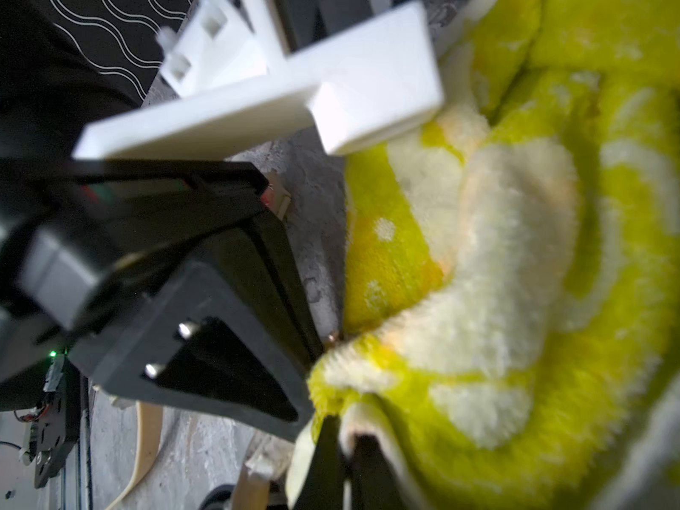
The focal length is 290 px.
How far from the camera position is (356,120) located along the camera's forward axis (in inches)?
2.50

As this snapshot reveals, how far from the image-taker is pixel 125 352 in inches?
3.54

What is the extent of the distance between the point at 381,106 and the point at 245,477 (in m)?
0.133

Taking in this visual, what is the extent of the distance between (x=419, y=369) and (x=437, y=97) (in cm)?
5.9

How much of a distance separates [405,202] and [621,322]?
0.060 metres

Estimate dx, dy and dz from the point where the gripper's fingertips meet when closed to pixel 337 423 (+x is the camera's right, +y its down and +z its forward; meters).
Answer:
(-0.005, -0.006, -0.016)

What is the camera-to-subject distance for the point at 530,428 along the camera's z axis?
65mm

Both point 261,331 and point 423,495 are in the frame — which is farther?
point 261,331

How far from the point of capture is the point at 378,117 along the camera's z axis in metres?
0.063

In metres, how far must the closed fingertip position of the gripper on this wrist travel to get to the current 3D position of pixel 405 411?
0.031

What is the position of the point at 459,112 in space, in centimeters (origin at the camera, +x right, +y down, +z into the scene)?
(3.4, -3.8, 7.9)

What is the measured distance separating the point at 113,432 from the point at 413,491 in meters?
0.251

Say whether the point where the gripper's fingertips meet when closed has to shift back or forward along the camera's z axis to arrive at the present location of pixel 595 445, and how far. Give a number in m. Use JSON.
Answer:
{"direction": "back", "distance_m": 0.033}

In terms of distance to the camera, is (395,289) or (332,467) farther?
(395,289)

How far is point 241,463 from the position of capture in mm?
133

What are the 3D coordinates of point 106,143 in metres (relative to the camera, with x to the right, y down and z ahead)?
(-0.057, -0.026, 0.072)

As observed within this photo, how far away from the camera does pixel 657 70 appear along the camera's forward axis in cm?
6.3

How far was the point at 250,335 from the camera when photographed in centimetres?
8.9

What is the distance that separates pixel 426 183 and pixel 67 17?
59.2cm

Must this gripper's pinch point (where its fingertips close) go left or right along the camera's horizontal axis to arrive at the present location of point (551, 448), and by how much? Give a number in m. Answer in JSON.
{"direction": "right", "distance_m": 0.044}

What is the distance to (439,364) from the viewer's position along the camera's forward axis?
6.8cm

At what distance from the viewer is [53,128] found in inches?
3.31

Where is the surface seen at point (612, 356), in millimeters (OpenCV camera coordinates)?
(62, 21, 63)

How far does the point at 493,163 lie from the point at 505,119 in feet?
0.048
